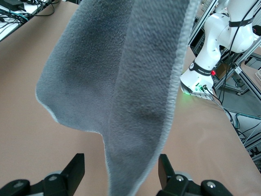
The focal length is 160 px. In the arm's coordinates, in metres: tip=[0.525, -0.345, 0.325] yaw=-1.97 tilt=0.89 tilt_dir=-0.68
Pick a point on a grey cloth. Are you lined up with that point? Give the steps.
Grey cloth: at (122, 81)
Going straight down, the gripper lands at: (121, 159)
Offset right in the image ≈ -0.023 m
Offset up in the image ≈ 0.019 m
Image right, in the arm's axes = (cos(yaw), sin(yaw)) = (cos(-1.97), sin(-1.97)) = (-0.389, -0.921)
Image up, in the arm's axes = (-sin(yaw), cos(yaw)) = (0.921, -0.389)
Move = offset right · image right + offset up · image up = -0.023 · (-0.389, -0.921) + 0.019 · (0.921, -0.389) = (0.026, 0.014) m
Target = tip + move = (0.525, -0.345) + (0.026, 0.014) = (0.551, -0.331) m
Length of the move = √(0.026² + 0.014²) = 0.030 m
Lined up (within 0.02 m)? 0.030 ≥ 0.02, so no
